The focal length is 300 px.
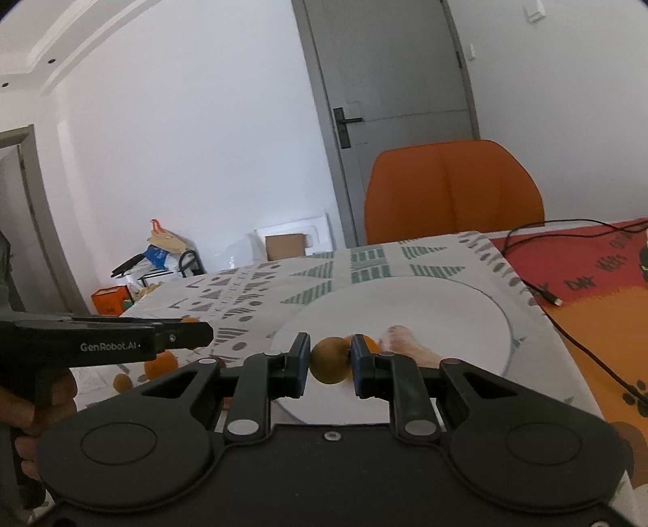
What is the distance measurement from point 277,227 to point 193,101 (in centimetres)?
97.1

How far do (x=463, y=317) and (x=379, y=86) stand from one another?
1.538 meters

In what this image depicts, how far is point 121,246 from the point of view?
1949mm

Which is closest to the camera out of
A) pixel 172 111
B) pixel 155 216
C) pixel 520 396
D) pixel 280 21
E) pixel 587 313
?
pixel 520 396

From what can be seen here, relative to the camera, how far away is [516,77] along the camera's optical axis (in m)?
0.852

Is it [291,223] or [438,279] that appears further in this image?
[291,223]

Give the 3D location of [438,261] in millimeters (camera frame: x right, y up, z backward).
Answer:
(150, 9, -414)

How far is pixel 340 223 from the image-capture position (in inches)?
67.94

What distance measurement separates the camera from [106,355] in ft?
0.365

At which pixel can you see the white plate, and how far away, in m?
[446,300], 0.279 m

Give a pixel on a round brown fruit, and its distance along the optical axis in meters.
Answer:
(329,359), 0.119 meters

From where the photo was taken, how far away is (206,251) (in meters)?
1.891

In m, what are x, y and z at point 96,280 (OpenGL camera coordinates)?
(-2.125, -0.113, -2.118)

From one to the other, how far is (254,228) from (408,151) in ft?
4.144

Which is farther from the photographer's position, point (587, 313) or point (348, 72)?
point (348, 72)

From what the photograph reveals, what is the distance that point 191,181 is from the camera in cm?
171.7

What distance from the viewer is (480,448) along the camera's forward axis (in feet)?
0.151

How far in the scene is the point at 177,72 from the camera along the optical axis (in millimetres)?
1428

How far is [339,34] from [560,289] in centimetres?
166.1
